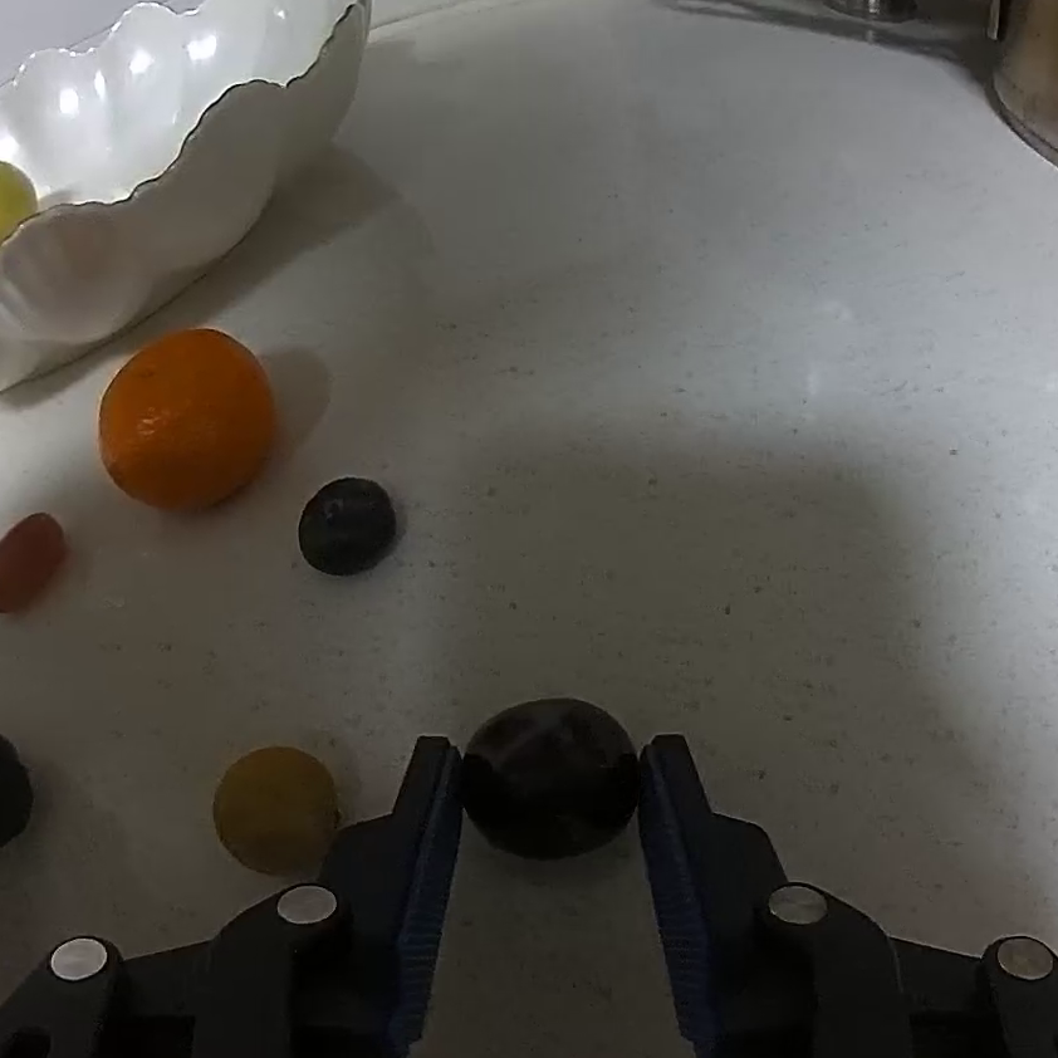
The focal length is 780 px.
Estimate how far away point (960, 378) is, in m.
0.178
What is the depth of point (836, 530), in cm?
15.8
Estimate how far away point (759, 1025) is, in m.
0.064
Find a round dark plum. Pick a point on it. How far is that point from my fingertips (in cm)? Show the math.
Where the fingertips would meet: at (554, 764), depth: about 12.9 cm
Round dark plum: at (552, 777), depth: about 11.2 cm
Ahead = object depth - fingertip depth = 11.2 - 12.9 = -1.7 cm
Right of the fingertips: about -0.1 cm
Down from the fingertips: about -0.3 cm
Distance = sqrt(ahead^2 + right^2 + down^2) = sqrt((-1.7)^2 + (-0.1)^2 + (-0.3)^2) = 1.7 cm
